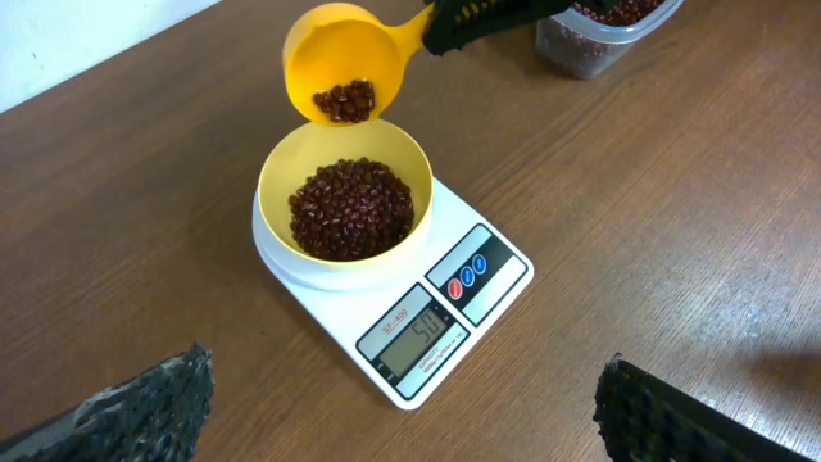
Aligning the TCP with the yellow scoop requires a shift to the left.
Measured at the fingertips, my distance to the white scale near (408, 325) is twenty-two centimetres.
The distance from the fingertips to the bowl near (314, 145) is twenty-six centimetres.
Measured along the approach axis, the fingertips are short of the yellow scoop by seventeen centimetres.
